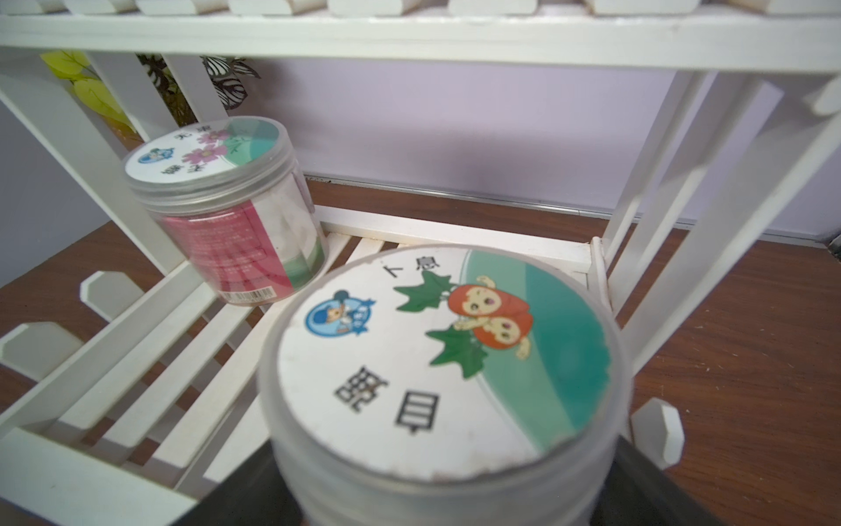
[request] If I wanted my jaws lined up with the jar at 217,181, how far would I slide sideways, in millimetres? No need to be exact. Reply in plain English.
[reply] The horizontal offset in the image from the tool tip to the jar at 217,181 is 118 mm to the left.
[request] how far in front of the tool tip is the jar at 217,181, along the approach
Answer in millimetres. No need to be exact. Reply in plain English.
[reply] The fingertips would draw even with the jar at 217,181 after a forward move of 90 mm.
[request] Up or down from the gripper's aim in the wrist cam: how far to the jar at 217,181, in millimetres? No need to be exact. Reply in plain English.
[reply] In the wrist view, the vertical jog that puts the tool tip in line with the jar at 217,181 is 56 mm up.
